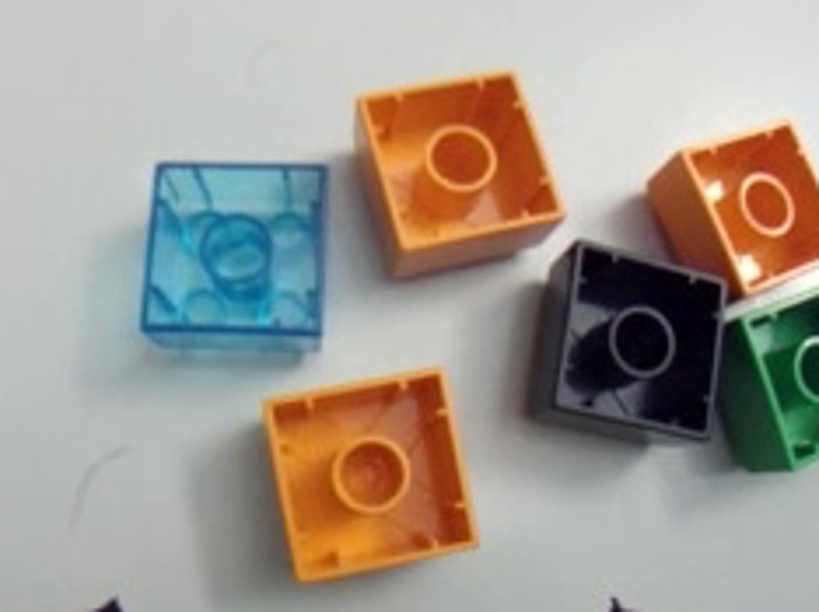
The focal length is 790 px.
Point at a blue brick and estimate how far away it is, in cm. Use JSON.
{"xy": [236, 253], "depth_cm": 13.7}
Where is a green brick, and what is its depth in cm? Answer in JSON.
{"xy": [810, 379], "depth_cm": 14.7}
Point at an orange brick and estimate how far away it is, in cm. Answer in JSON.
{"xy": [369, 473], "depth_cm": 13.8}
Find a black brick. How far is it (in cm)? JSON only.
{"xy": [635, 340], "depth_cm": 14.5}
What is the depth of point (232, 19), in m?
0.16
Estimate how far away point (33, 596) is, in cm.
15.0
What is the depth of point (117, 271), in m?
0.15
